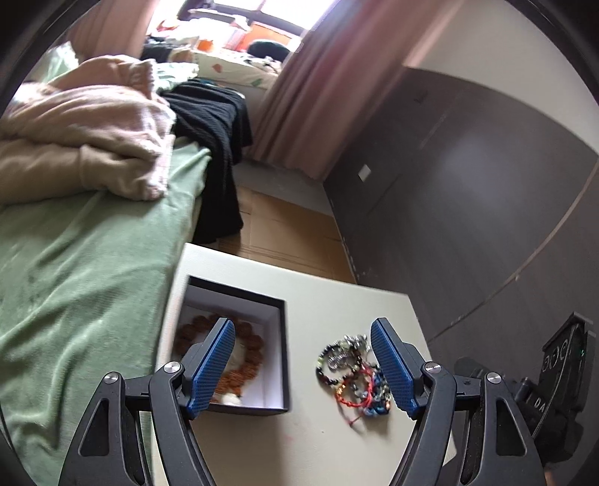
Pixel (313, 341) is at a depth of 28 cm.
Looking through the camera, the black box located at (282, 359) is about 20 cm away.
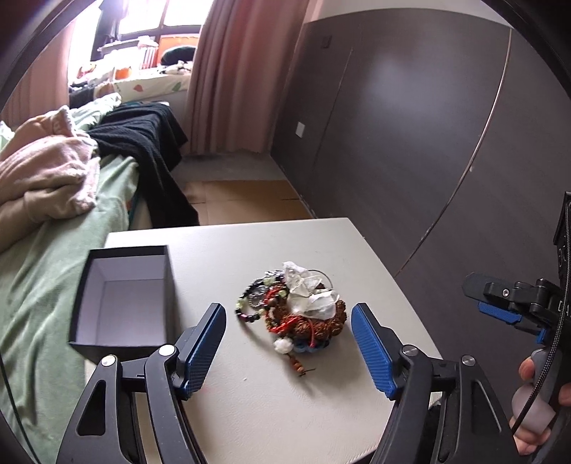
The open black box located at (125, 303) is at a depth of 19 cm.
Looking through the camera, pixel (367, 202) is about 80 cm away.
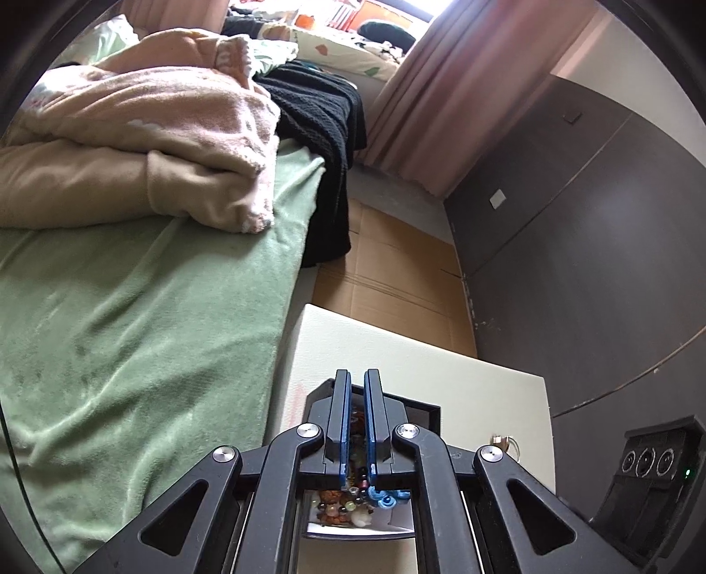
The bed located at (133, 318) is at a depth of 18 cm.
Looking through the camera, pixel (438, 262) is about 122 cm away.
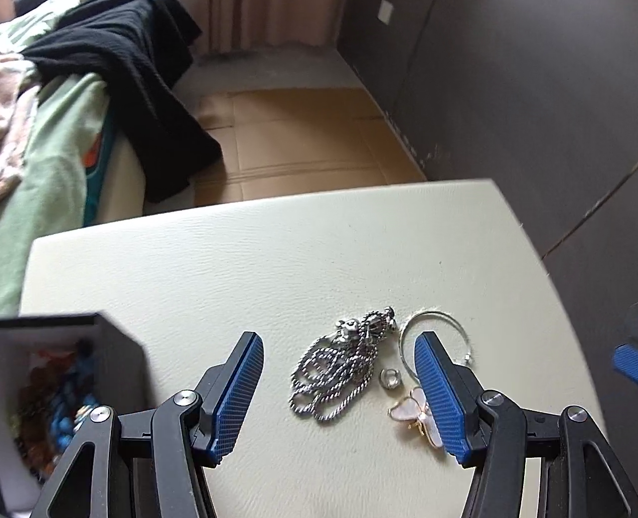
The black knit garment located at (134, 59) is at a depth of 42 cm.
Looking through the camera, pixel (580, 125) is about 37 cm away.
